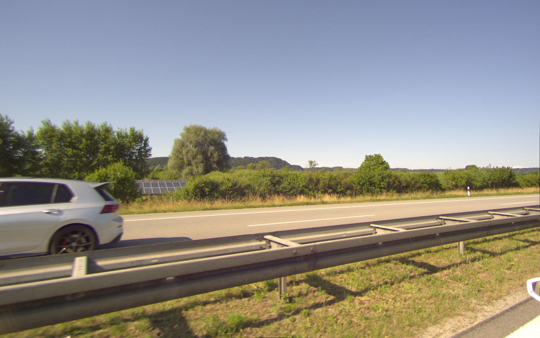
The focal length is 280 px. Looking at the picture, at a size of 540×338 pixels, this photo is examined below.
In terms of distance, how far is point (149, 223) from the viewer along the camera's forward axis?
5.37 meters

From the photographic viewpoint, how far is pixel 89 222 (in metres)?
4.88

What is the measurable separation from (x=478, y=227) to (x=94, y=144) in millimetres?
71877

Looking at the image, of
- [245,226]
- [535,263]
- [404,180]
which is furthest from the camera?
[404,180]

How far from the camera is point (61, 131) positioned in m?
60.4

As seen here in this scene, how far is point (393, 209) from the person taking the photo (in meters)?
13.6

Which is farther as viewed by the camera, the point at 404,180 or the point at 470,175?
the point at 470,175

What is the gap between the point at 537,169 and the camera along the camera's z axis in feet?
223

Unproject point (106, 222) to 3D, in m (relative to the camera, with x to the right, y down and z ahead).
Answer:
(-2.98, 0.89, 4.99)

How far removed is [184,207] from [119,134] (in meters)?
67.8

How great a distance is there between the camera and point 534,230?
733 centimetres

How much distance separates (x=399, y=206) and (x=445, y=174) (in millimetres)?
39923

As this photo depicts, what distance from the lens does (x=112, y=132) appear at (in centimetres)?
6021

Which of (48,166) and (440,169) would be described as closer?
(440,169)

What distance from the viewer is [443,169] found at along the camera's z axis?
48914 millimetres

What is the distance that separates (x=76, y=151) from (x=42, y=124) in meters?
8.45

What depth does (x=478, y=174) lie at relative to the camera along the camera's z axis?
4905 centimetres

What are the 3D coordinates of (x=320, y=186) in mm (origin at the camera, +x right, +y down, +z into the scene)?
(5607, 1765, 32255)

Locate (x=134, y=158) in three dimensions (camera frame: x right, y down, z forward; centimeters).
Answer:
(-3228, -287, 6496)

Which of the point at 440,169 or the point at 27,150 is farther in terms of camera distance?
the point at 27,150

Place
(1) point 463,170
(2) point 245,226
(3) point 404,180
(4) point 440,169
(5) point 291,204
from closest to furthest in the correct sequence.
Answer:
1. (2) point 245,226
2. (5) point 291,204
3. (3) point 404,180
4. (1) point 463,170
5. (4) point 440,169

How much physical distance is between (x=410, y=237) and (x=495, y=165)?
220 feet

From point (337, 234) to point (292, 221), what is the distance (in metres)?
5.22
